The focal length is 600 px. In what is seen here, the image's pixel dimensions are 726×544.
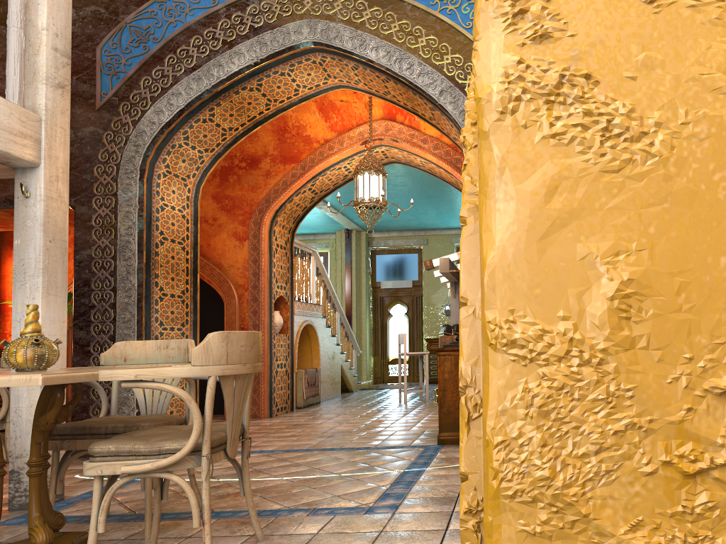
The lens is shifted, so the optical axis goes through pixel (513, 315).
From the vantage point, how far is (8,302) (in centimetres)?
933

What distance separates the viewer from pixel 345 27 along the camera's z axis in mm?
6490

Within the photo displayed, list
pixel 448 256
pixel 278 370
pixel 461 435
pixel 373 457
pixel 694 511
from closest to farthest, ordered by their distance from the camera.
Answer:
pixel 694 511, pixel 461 435, pixel 373 457, pixel 278 370, pixel 448 256

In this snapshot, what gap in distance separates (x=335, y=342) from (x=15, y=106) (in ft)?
30.6

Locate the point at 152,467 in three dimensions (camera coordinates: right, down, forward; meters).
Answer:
(-1.60, 0.69, 2.73)

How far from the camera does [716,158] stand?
0.61 metres

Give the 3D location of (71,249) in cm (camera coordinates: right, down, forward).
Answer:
(-712, -106, 980)

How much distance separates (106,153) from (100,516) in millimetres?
5339

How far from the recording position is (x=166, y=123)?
6575 mm

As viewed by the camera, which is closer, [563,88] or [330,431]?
[563,88]

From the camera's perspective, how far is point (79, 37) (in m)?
6.65

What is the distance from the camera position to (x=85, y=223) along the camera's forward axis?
6.54 meters

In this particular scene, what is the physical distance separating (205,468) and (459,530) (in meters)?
1.41

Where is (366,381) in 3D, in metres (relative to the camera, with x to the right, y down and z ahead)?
(-3.74, 1.75, 15.98)

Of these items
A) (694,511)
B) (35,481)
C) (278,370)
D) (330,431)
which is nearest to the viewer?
(694,511)

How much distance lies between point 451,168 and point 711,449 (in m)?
9.46

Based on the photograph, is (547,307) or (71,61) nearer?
(547,307)

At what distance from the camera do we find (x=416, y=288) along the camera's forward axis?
17714 mm

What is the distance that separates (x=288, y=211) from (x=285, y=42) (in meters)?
4.11

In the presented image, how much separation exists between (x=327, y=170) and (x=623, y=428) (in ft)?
33.4

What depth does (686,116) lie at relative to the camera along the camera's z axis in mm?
609

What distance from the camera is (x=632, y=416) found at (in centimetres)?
60
